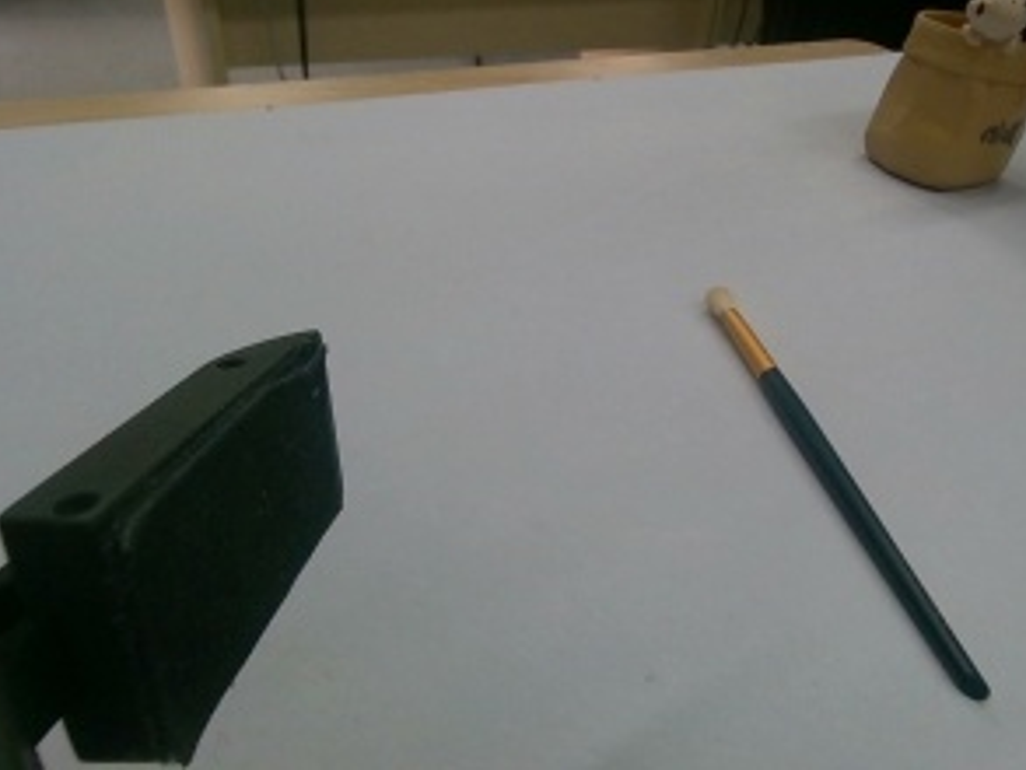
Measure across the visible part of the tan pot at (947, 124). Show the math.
Physical size ≈ 7.2 cm
Opposite edges: (893, 73), (1023, 125)
Size in the image = √((1023 − 893)² + (125 − 73)²) = 140 px
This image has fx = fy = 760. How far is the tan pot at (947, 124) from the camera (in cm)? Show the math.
Distance = focal length × physical size / size in the image = 760 × 7.2 / 140 = 39.1 cm
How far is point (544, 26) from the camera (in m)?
1.708
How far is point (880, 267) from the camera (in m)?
0.322
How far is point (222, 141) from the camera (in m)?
0.338
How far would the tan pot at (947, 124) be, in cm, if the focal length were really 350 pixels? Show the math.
Distance = focal length × physical size / size in the image = 350 × 7.2 / 140 = 18.0 cm
